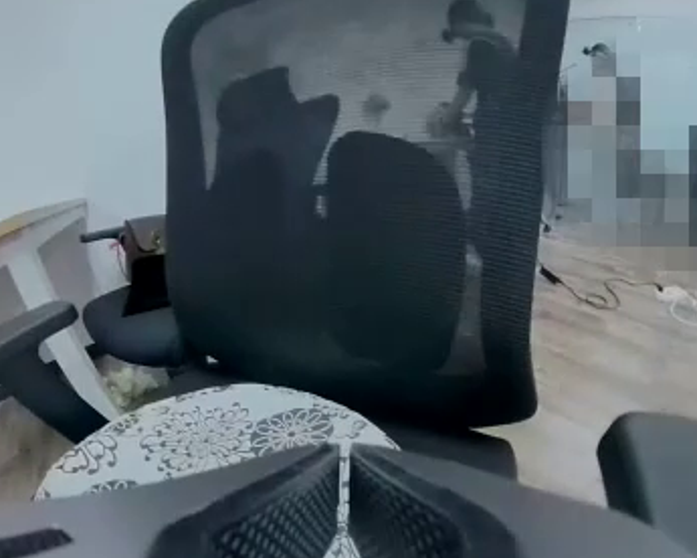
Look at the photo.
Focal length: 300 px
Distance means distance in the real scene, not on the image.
Operator: How much distance lies between point [287, 417] and point [528, 33], point to point? Reply in plain English.
Robot: The actual distance between point [287, 417] and point [528, 33] is close to 42.9 centimeters.
Operator: Between point [457, 94] and point [348, 89], which is further from where the shot was taken? Reply in plain English.
Robot: Looking at point [348, 89] and point [457, 94], the one further back is point [348, 89].
Operator: Please compute the straight-line distance between point [413, 160] and point [447, 373]. Reply in plain English.
Robot: The vector from point [413, 160] to point [447, 373] has a length of 19.5 centimeters.
Operator: Relative to the camera, is point [396, 457] nearer than point [528, 33]? Return a boolean.
Robot: true
Operator: Point [287, 417] further away than point [413, 160]? Return a boolean.
Robot: true
